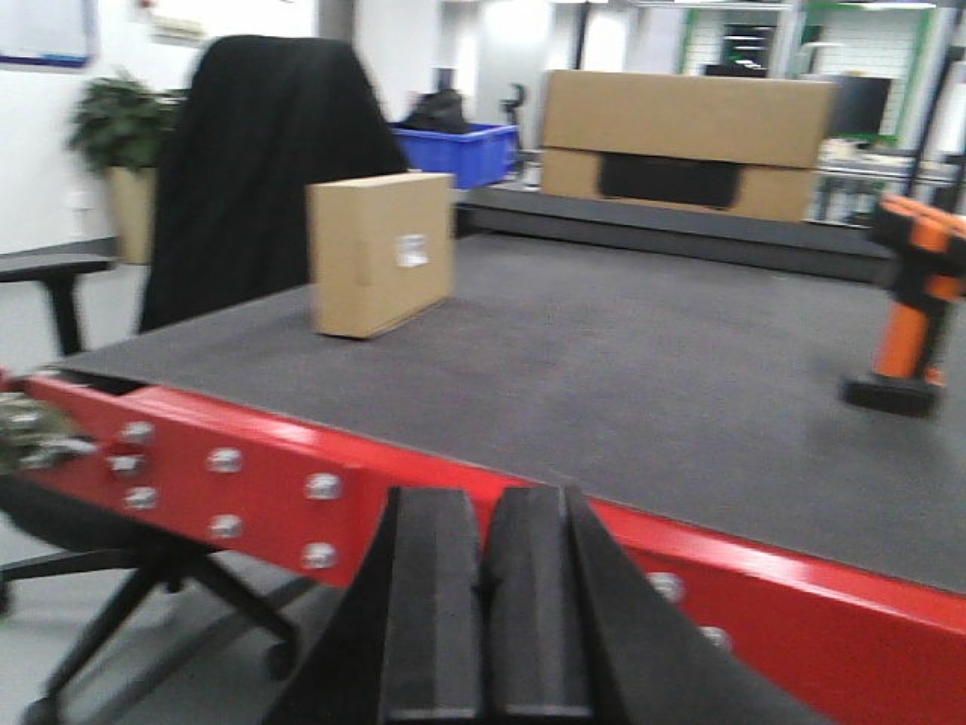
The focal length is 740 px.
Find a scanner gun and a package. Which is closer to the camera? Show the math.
Scanner gun: pixel (916, 310), depth ≈ 60.8 cm
Package: pixel (381, 251), depth ≈ 69.0 cm
Compare the depths: 60.8 < 69.0
Answer: scanner gun
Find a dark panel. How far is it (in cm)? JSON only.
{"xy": [669, 180], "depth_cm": 171.0}
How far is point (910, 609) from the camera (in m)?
0.367
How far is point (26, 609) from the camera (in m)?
1.757
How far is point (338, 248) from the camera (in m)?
0.666
